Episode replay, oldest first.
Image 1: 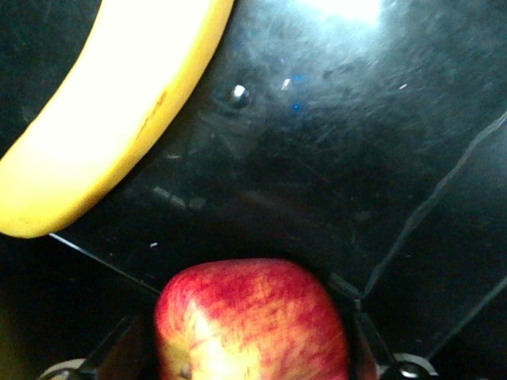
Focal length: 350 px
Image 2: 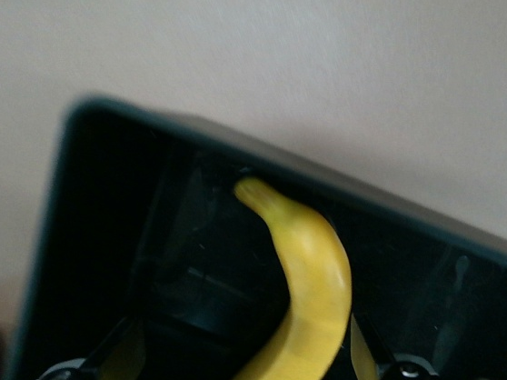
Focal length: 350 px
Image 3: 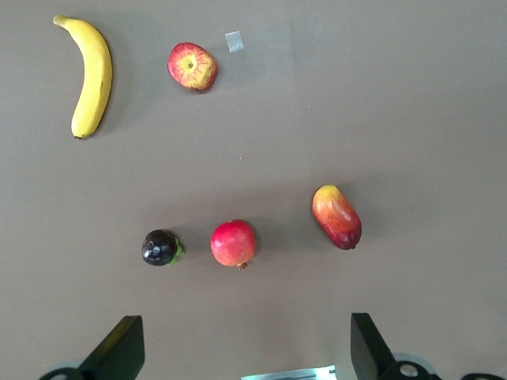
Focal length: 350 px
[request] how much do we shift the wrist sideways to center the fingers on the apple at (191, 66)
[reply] 10.9 cm to the left, approximately.
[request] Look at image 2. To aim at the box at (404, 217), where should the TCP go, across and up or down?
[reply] 6.2 cm to the right and 5.3 cm up in the gripper's frame.
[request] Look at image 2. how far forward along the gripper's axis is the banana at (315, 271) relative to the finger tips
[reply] About 3.2 cm, forward only.
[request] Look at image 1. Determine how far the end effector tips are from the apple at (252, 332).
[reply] 4.8 cm in a straight line.
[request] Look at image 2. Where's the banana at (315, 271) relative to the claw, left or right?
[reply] Looks like right.
